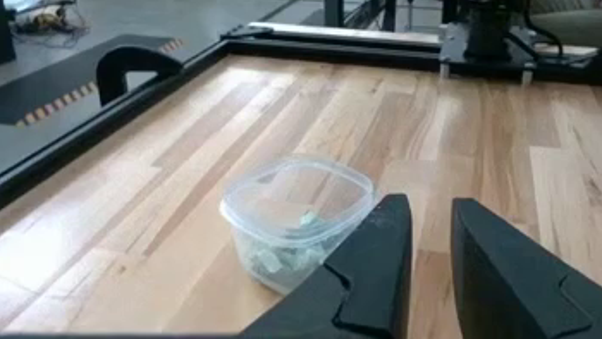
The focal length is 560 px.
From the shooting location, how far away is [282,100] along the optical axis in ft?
2.176

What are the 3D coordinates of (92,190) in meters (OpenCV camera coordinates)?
(-0.172, 0.016, 0.499)

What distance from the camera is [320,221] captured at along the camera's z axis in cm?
39.2

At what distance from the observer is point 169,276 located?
393 millimetres

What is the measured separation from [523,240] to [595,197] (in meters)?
0.420

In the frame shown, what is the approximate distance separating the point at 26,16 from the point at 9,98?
1.160 meters

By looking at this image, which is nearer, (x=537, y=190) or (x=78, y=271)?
(x=78, y=271)

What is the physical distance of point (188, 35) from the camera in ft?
11.864

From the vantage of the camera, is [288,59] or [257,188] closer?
[257,188]

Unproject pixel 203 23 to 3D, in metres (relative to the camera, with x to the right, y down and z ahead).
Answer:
(-0.644, -0.998, 3.865)

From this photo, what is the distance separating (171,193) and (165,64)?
0.258 m

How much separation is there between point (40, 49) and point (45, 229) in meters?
3.852

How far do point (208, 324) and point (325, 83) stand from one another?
418mm

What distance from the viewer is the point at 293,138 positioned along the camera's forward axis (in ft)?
1.877

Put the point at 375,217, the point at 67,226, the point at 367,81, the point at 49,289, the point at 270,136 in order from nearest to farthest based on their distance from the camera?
the point at 375,217, the point at 49,289, the point at 67,226, the point at 270,136, the point at 367,81

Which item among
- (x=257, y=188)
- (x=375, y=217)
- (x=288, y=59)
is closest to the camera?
(x=375, y=217)

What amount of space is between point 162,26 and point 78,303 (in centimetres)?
370.3

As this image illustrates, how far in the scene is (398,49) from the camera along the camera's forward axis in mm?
781

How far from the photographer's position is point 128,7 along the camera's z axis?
4314 mm

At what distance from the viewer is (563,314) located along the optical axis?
0.199 ft

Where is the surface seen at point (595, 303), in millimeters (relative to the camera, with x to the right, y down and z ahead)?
(35, 16, 62)

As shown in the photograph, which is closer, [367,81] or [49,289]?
[49,289]

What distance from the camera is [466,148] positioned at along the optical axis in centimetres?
53.5
